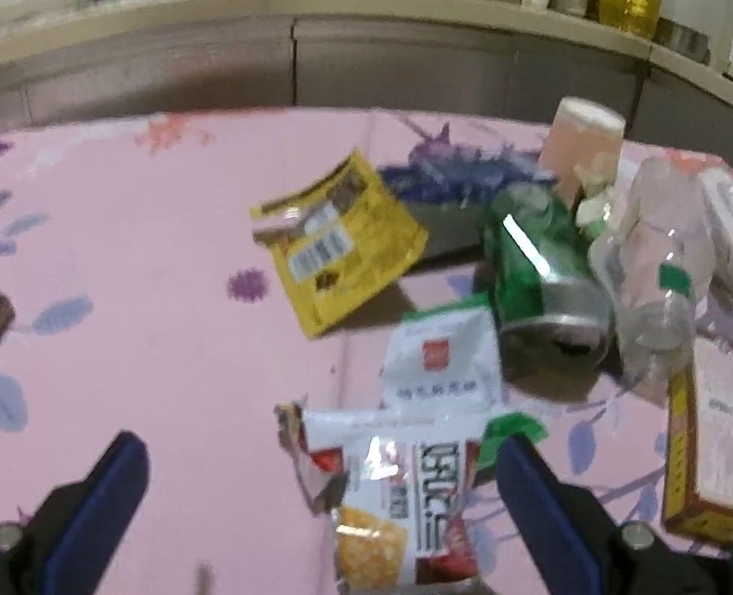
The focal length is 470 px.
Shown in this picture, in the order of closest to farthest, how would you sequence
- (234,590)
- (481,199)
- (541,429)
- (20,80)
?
(234,590)
(541,429)
(481,199)
(20,80)

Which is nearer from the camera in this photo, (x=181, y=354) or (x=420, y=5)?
(x=181, y=354)

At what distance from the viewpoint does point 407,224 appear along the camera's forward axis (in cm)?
23.3

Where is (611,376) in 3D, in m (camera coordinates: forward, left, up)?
(0.231, -0.136, -0.042)

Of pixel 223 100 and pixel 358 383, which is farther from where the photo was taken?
pixel 223 100

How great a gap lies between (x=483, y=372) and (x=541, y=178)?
142mm

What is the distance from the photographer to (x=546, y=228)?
0.220 m

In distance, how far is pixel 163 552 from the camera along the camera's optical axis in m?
0.150

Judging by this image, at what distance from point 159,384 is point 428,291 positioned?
6.09 inches

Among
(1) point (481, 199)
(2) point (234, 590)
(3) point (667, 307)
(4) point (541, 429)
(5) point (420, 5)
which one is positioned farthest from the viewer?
(5) point (420, 5)

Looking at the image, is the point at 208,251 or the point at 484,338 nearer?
the point at 484,338

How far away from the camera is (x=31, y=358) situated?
0.672 feet

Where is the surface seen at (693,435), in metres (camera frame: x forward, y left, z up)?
(0.180, -0.160, -0.063)

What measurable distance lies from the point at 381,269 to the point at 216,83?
487 mm

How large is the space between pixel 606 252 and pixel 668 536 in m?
0.141

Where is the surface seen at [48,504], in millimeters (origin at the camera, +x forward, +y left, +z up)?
(69, 61, -40)

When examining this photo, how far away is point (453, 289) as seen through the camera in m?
0.271

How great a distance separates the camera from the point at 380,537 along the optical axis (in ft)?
0.442

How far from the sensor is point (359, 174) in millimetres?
265

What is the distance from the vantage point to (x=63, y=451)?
17.2 cm

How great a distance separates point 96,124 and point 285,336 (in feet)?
1.411

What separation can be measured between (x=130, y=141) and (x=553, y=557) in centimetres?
48.7

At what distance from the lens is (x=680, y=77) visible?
28.82 inches
